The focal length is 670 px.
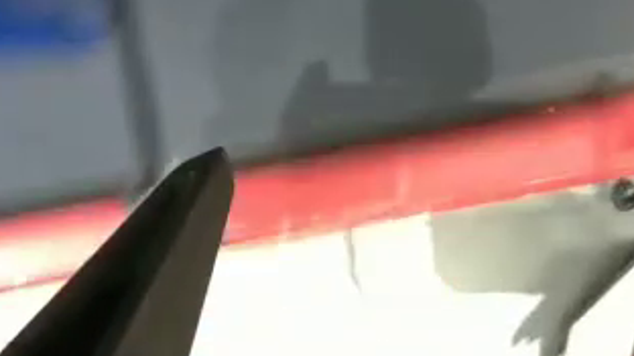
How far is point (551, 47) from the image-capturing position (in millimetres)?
209

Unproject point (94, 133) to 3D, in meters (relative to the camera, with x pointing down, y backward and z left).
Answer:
(-0.015, -0.248, 0.074)

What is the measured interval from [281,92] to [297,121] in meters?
0.011

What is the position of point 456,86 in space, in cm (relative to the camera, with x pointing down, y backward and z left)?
(-3.0, -21.7, -4.6)

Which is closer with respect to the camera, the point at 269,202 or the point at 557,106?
the point at 557,106

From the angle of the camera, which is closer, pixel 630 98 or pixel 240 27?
pixel 630 98

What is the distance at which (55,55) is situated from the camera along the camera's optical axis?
25.2cm

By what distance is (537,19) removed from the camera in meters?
0.210

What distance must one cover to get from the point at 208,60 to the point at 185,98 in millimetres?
15

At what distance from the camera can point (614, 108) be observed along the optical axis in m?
0.208

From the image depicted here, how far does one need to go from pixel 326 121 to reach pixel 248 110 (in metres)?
0.027

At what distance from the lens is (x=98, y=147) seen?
24.8 cm

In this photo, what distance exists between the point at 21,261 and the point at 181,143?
81 mm

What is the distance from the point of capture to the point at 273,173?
23.7 cm

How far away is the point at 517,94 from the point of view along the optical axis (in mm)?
212

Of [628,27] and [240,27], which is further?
[240,27]

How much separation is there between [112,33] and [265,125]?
2.36 inches

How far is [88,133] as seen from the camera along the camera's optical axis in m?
0.249

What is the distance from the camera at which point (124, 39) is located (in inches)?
9.72

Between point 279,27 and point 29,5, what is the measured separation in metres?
0.073

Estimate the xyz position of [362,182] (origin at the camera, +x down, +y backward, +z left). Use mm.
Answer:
(2, -241, -18)
